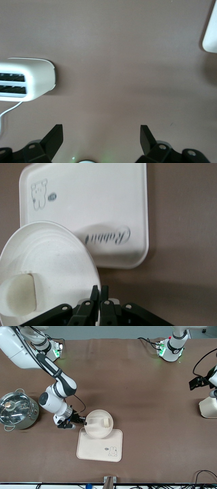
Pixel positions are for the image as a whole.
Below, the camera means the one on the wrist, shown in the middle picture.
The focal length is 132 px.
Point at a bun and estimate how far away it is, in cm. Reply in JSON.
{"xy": [18, 298], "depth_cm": 18.2}
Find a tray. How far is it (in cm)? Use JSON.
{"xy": [101, 203], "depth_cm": 22.3}
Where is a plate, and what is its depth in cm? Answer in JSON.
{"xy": [51, 265], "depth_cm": 19.1}
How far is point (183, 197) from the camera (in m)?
0.170
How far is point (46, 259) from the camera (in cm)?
19.3
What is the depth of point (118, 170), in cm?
20.8
